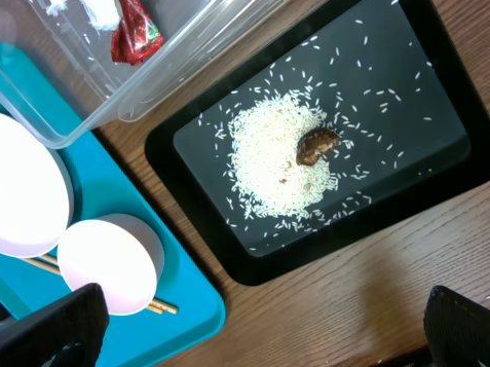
1. distance left right from fingers to the black tray at (450, 145)?
Options: 16.6 cm to the right | 16.6 cm to the left
16.6 cm to the right
2. How much farther forward along the approach axis is the black tray at (450, 145) than the fingertips?
Options: 21.3 cm | 30.8 cm
21.3 cm
